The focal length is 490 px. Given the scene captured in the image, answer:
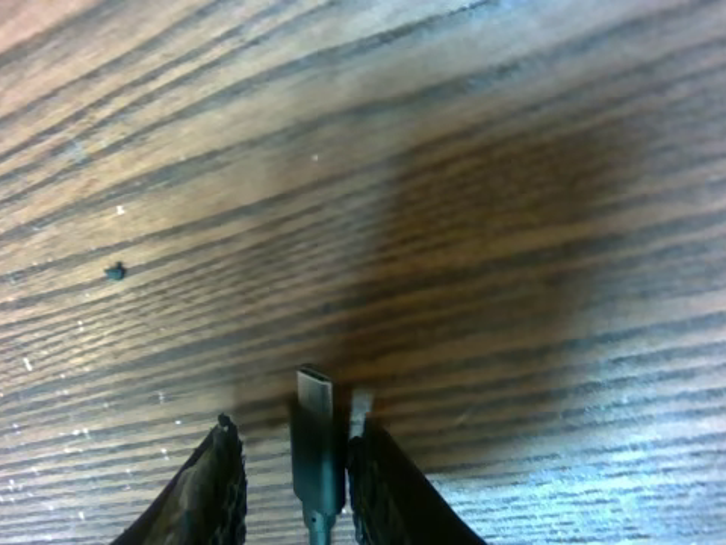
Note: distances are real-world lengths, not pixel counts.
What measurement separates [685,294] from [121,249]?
0.100 meters

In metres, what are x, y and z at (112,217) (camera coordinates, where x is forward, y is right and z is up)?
(0.093, -0.050, 0.011)

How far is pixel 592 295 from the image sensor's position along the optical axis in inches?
3.27

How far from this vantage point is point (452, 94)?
77mm

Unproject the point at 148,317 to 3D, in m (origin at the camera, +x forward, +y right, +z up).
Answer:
(0.098, -0.045, -0.009)

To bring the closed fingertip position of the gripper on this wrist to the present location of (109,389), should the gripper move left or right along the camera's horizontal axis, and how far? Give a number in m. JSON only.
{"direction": "left", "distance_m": 0.047}

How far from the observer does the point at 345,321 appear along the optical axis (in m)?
0.091

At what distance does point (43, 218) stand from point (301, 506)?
0.262 ft

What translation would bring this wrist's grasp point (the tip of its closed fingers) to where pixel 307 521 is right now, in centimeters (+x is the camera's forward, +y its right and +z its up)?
(0.6, -0.2, -1.7)

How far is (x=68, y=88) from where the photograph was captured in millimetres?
87

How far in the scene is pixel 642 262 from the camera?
0.080 metres

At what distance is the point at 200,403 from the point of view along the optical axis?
0.102m

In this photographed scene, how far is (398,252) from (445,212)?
0.010m

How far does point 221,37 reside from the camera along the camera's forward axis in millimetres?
80

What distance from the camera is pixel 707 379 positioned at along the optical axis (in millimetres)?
84

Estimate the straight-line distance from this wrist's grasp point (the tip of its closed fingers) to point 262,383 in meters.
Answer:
0.016

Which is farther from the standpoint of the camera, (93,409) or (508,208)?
(93,409)

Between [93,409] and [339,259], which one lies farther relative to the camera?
[93,409]

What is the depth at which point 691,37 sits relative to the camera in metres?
0.071

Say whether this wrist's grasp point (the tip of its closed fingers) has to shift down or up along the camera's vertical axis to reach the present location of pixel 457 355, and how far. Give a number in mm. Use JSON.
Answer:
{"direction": "up", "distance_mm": 20}

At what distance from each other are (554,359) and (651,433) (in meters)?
0.021

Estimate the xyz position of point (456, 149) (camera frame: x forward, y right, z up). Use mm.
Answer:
(80, 14, 20)

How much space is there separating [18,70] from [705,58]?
0.114 meters

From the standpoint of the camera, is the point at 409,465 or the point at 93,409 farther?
the point at 93,409

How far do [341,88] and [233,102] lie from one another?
0.062 feet
